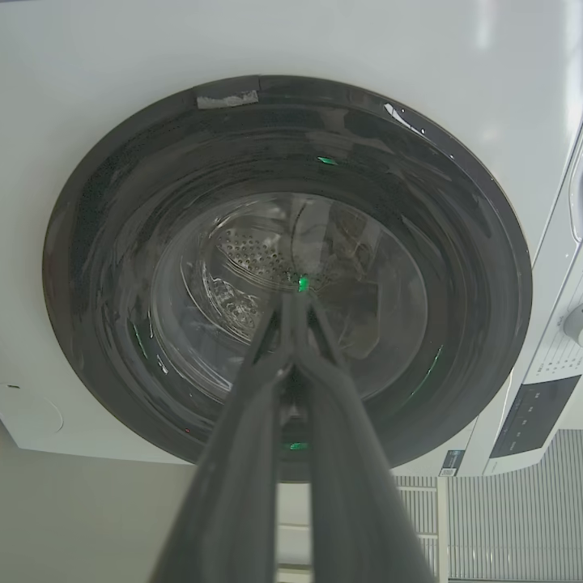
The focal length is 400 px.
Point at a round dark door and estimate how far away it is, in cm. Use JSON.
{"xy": [108, 267], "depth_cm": 40.3}
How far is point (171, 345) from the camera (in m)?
0.47
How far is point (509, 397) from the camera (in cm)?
50.4
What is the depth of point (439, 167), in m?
0.33
